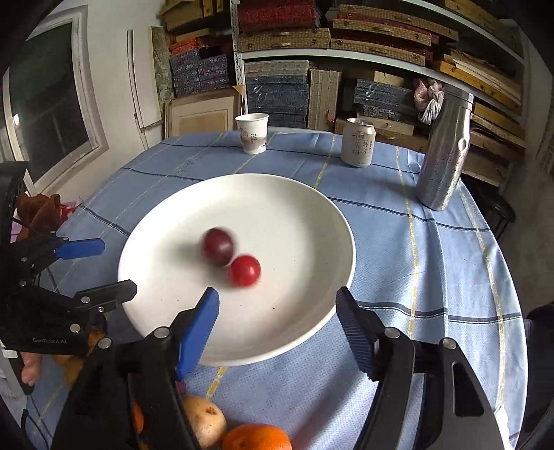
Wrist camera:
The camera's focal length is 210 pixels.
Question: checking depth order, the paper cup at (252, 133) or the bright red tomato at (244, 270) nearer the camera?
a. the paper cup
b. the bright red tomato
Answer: b

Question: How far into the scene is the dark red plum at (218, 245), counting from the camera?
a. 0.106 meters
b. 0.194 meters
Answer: b

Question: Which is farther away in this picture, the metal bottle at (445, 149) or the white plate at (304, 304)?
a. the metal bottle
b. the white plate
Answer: a

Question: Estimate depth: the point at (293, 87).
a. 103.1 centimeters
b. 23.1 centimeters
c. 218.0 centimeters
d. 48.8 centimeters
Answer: a

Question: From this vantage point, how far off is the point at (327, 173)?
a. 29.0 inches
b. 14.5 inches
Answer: b

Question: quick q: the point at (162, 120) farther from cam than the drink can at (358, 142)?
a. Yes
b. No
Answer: a

